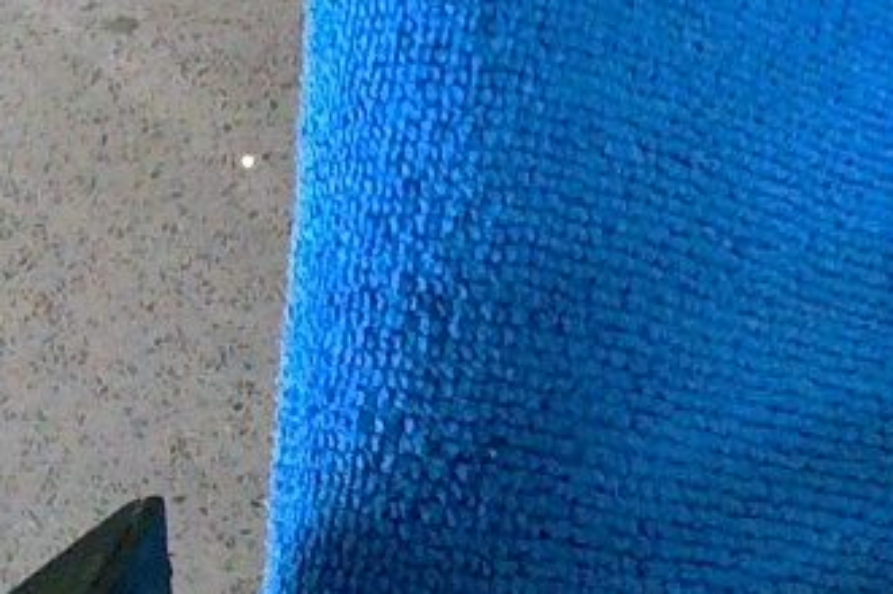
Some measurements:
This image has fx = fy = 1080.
How far left or right of the fingertips is the bright blue towel seen at (686,398)?
=> 1.1 centimetres right
How far should I advance the hand so its fingertips are level with the bright blue towel seen at (686,398)?
=> 1.4 centimetres
